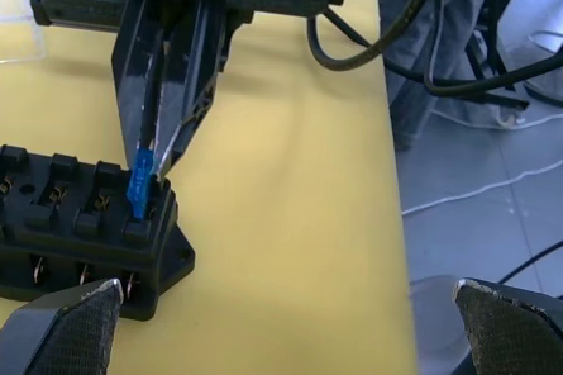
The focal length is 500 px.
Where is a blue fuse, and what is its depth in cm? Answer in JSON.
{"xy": [142, 174], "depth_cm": 15.4}
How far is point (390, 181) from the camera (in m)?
0.244
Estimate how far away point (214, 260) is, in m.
0.196
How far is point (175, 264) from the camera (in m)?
0.178
